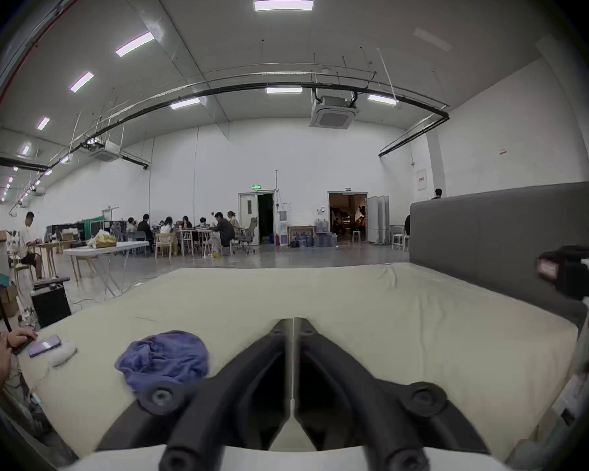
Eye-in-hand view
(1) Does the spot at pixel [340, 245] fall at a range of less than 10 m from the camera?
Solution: Yes.
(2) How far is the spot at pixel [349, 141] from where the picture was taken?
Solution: About 714.0 cm.
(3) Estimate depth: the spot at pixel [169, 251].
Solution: About 447.0 cm.
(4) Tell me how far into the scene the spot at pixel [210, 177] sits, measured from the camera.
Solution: About 692.5 cm.
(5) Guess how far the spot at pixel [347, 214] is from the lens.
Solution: About 800.7 cm.
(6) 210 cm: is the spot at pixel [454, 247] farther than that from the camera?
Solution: No.
